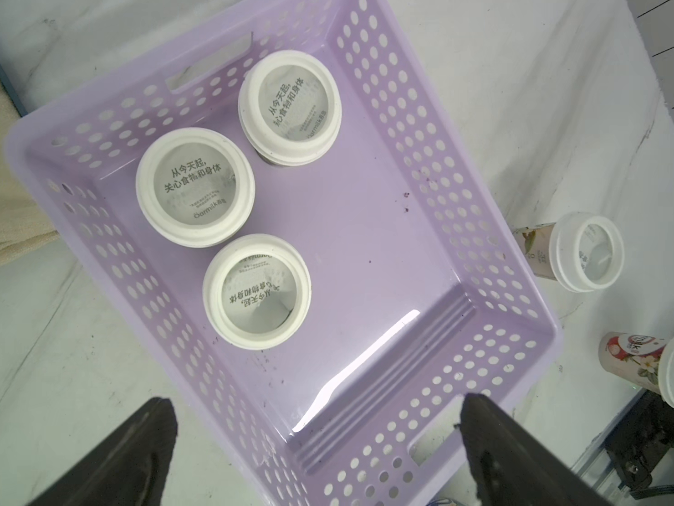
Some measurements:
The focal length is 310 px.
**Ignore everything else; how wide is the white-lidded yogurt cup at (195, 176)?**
71mm.

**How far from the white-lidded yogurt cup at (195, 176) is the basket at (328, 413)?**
232mm.

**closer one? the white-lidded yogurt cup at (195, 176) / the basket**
The white-lidded yogurt cup.

